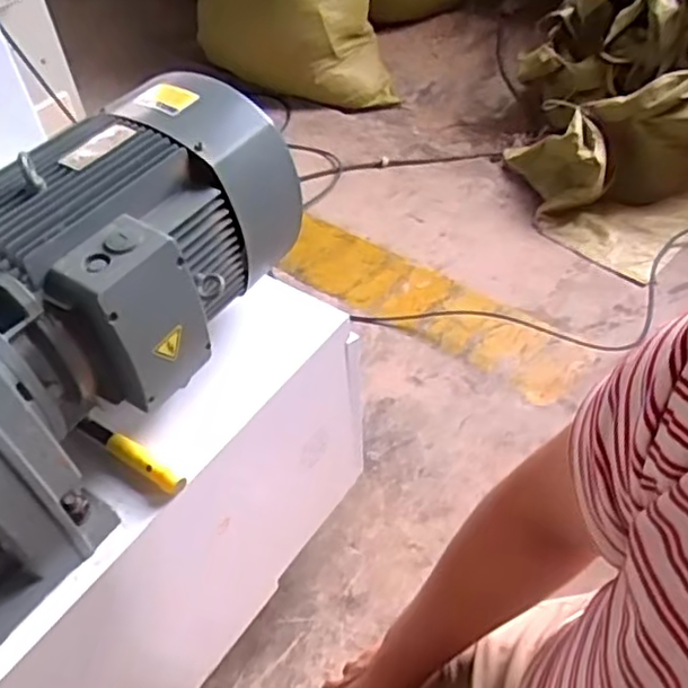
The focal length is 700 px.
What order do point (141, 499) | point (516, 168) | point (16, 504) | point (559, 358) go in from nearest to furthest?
point (16, 504) < point (141, 499) < point (559, 358) < point (516, 168)

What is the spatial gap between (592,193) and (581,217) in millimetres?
83

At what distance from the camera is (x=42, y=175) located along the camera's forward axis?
77.1cm

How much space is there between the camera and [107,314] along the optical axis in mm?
690

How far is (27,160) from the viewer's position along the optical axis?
2.419 feet

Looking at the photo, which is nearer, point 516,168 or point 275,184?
point 275,184

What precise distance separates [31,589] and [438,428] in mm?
1082

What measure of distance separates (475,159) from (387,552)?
1668 mm

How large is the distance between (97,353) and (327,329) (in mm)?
400

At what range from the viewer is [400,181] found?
2544 mm

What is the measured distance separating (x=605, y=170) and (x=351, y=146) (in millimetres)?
1073

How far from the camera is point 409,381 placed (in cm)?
179.2

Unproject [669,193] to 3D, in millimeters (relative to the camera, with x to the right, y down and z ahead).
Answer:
(1015, -470, 2197)

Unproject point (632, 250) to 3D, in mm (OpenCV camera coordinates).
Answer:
(851, -275, 2079)

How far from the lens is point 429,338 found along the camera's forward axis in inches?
74.86

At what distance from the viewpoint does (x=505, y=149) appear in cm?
261.5

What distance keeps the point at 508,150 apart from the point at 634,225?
24.83 inches

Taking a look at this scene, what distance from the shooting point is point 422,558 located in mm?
1465

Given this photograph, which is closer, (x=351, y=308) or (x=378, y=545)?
(x=378, y=545)

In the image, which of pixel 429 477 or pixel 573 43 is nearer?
pixel 429 477

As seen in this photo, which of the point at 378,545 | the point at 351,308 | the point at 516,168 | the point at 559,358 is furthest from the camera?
the point at 516,168

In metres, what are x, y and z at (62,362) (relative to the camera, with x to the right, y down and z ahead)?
(-0.297, 0.020, 0.744)

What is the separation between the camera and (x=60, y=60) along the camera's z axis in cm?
212.2
